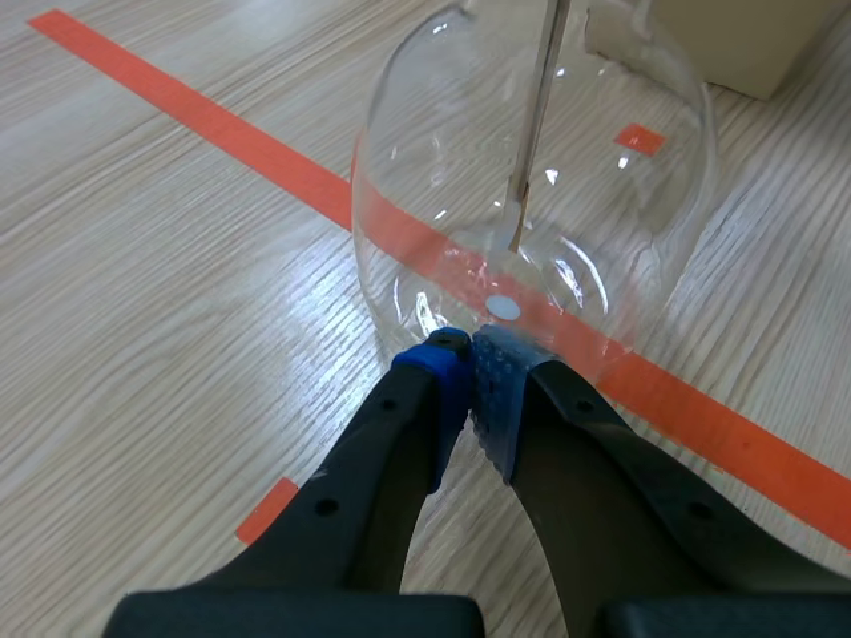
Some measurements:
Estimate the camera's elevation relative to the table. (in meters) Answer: 0.151 metres.
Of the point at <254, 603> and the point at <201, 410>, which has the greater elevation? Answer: The point at <254, 603>.
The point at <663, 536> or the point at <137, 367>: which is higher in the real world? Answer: The point at <663, 536>.
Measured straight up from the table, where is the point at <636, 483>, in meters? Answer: 0.080 metres.
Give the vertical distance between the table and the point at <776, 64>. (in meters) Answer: 0.016 metres.
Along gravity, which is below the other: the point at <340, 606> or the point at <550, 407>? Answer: The point at <550, 407>.
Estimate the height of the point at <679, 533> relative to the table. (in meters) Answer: 0.085 metres.
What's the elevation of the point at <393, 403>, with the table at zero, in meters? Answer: 0.065 metres.
